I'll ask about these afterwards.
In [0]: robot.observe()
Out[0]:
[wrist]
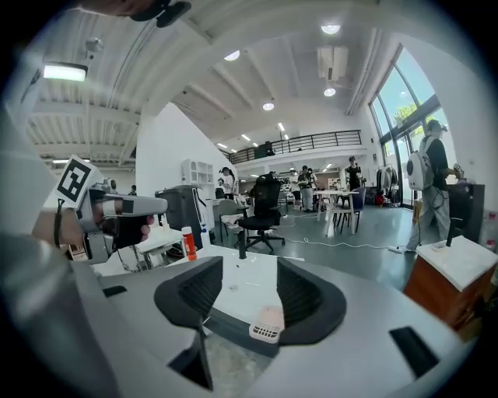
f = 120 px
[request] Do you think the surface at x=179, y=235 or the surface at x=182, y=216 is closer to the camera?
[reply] the surface at x=179, y=235
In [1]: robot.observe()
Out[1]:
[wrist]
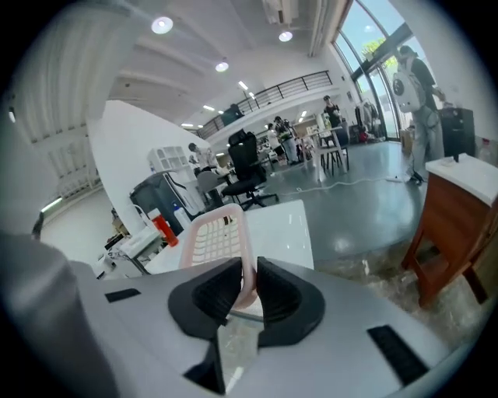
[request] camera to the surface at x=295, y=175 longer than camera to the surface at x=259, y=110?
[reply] nope
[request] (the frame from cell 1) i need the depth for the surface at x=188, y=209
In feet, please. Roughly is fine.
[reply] approx. 5 ft
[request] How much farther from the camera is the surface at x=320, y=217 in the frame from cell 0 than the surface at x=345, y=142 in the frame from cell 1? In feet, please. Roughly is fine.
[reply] 5 ft
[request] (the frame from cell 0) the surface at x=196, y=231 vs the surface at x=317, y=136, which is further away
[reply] the surface at x=317, y=136
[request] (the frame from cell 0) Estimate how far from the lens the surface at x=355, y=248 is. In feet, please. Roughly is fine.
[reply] approx. 4 ft
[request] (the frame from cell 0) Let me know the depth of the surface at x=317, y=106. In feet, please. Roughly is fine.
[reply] approx. 15 ft
